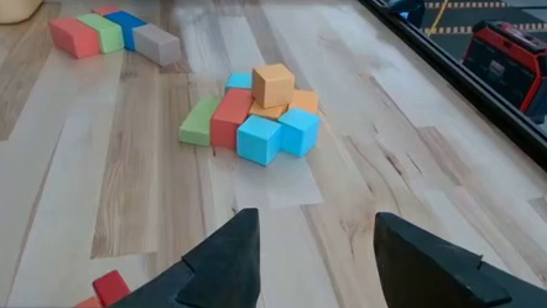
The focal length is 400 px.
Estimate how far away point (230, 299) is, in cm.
7.1
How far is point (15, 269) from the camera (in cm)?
25.8
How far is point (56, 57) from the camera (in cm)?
48.6
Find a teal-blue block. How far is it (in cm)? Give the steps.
Position in the image: (258, 131)
Edges: (251, 160), (265, 118)
Span in pixels = sqrt((265 - 251)**2 + (160 - 118)**2) = 44 px
Actual span ~ 3.8 cm
Distance from the camera = focal length * actual span / span in pixels = 400 * 3.8 / 44 = 34.5 cm
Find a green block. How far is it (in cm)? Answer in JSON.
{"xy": [109, 30], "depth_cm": 49.6}
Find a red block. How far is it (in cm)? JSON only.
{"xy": [230, 114], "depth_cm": 36.2}
